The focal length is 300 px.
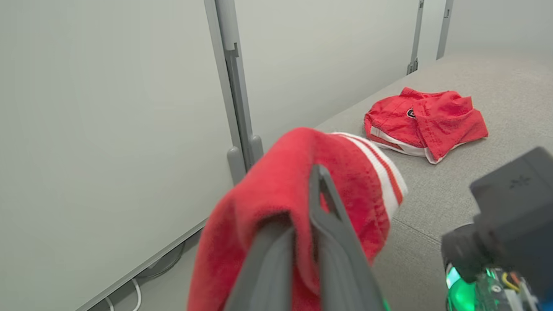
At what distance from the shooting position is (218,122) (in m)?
0.778

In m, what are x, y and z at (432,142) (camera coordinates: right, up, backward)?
(0.249, 0.022, -0.459)

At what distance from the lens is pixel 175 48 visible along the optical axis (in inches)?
25.23

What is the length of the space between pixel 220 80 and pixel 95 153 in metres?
0.304

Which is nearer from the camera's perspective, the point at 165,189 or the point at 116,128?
the point at 116,128

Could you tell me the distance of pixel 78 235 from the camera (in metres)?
0.625

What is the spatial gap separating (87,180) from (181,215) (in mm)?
239

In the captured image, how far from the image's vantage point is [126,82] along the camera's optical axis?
597mm

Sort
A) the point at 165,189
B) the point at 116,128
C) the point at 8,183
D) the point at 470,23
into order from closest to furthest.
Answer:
the point at 8,183
the point at 116,128
the point at 165,189
the point at 470,23

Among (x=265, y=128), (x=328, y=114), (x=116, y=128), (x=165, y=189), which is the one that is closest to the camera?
(x=116, y=128)

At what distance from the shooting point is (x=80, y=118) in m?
0.562

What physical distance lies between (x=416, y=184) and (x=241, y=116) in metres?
0.512

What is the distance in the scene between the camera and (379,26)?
116.1 centimetres

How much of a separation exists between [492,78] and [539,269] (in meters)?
0.872

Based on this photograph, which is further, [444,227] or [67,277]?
[67,277]

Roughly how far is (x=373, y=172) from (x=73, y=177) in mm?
623

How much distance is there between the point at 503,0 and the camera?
1.132 meters

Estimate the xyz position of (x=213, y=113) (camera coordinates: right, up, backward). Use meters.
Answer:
(-0.151, 0.104, -0.758)

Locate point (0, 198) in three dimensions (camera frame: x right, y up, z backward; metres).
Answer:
(-0.439, -0.069, -0.518)

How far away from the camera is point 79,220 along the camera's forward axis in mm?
617

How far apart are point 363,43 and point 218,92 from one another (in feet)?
2.157

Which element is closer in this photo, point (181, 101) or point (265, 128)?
point (181, 101)

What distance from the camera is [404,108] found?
51.9 cm
